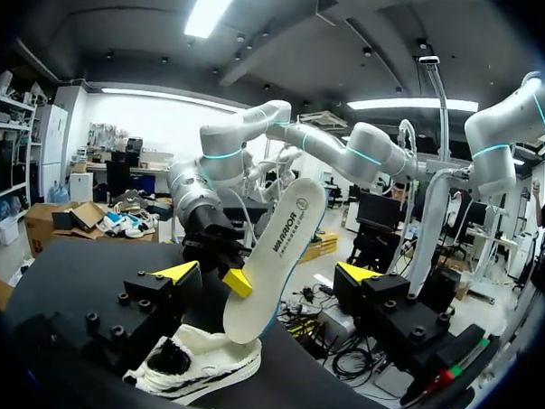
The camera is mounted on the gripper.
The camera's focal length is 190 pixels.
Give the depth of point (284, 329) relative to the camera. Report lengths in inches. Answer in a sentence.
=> Point (284, 329) appears at a camera distance of 13.3in.
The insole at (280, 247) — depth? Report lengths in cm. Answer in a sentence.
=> From where the picture was taken, the insole at (280, 247) is about 21.8cm away.
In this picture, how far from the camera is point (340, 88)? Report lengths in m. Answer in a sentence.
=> From the lens, point (340, 88) is about 3.839m away.
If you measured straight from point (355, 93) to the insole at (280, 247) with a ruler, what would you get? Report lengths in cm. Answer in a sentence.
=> Measured point to point, point (355, 93) and the insole at (280, 247) are 507.4cm apart.
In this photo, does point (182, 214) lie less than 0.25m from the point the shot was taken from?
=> No
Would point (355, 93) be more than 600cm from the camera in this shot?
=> No
